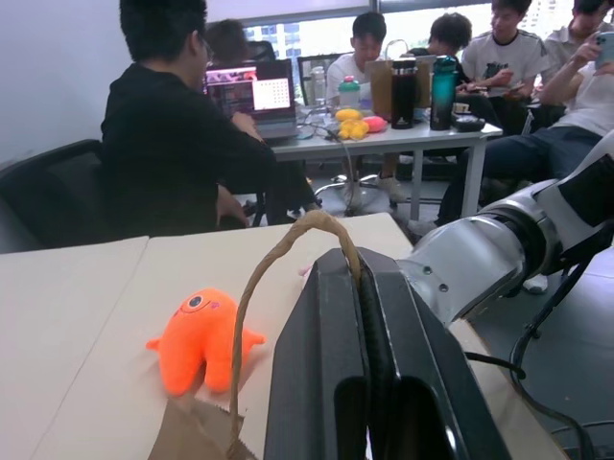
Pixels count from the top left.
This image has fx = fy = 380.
what depth is pixel column 177, row 347 at
[metres]
0.377
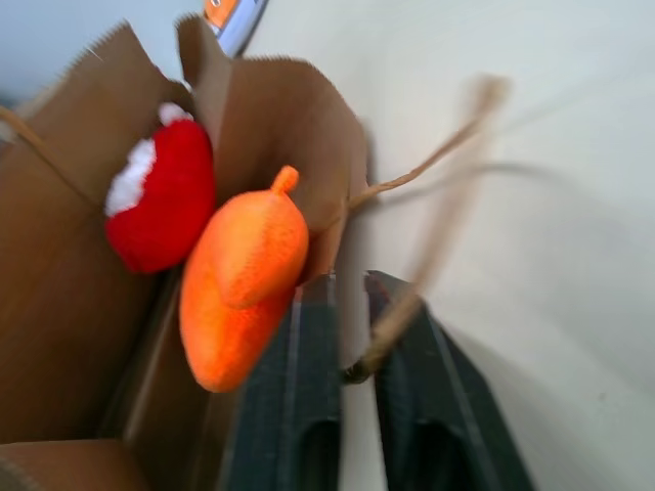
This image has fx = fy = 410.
what depth is the orange plush toy at column 244, row 277 at
[metres]
0.126
